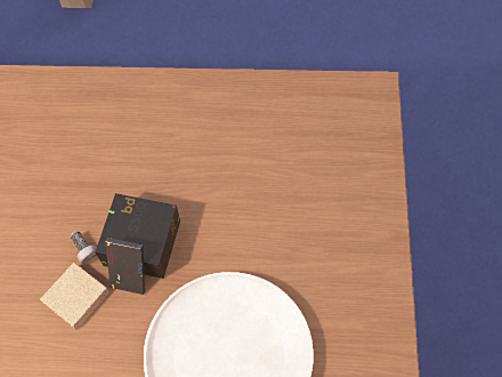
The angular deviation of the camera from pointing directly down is 27°.
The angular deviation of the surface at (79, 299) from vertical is 90°.
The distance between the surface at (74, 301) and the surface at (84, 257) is 62 mm.
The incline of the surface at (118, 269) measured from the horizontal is 67°.
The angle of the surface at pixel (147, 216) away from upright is 90°.
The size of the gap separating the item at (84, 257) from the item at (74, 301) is 5 mm.
